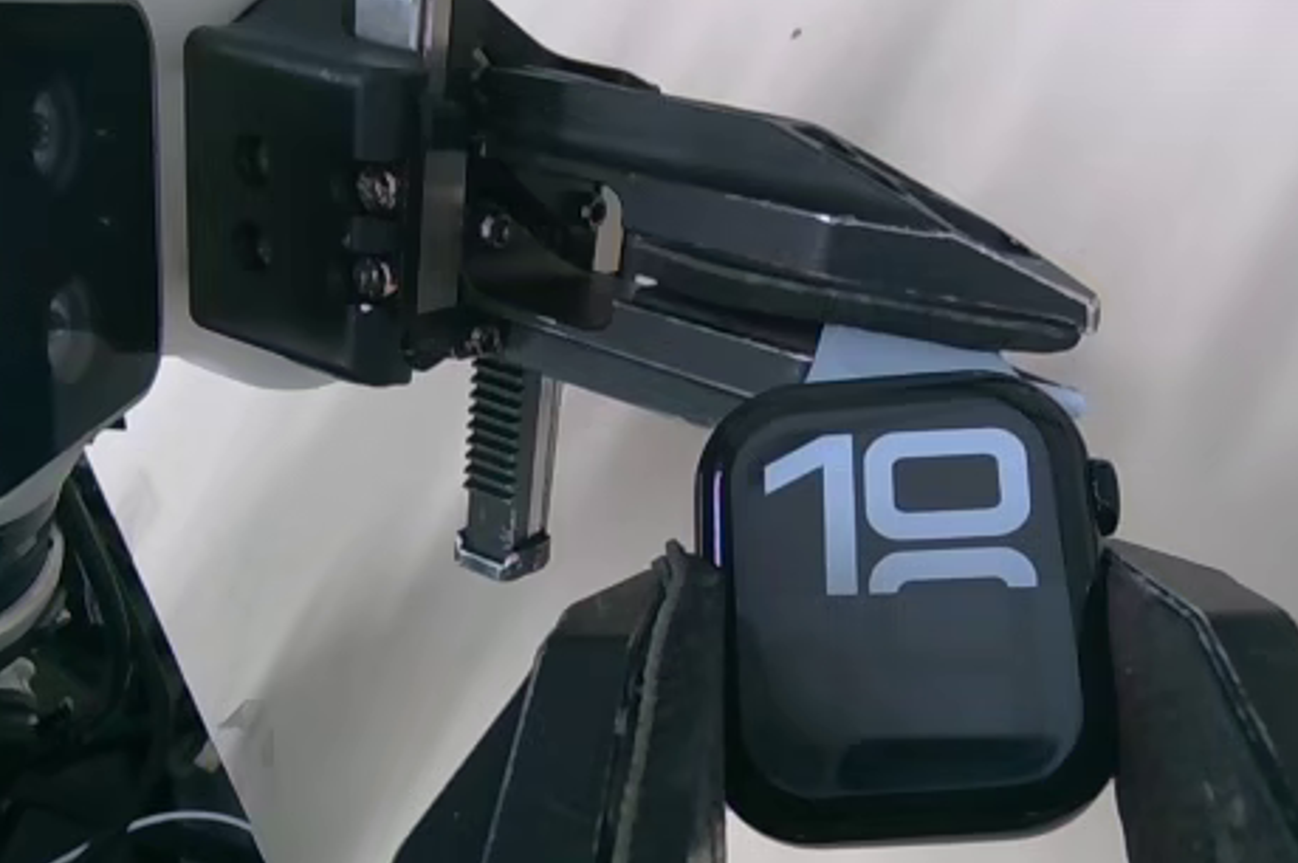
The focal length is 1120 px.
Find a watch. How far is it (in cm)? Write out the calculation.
Location: (910, 610)
Endpoints: (901, 373), (907, 841)
Size in the image = √((907 − 901)² + (841 − 373)²) = 468 px
Actual size ≈ 4.2 cm
Depth = focal length × actual size ÷ size in the image = 1120 × 4.2 ÷ 468 = 10.1 cm
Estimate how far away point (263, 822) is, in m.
0.337
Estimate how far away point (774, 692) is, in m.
0.094
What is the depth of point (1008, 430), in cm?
10.1
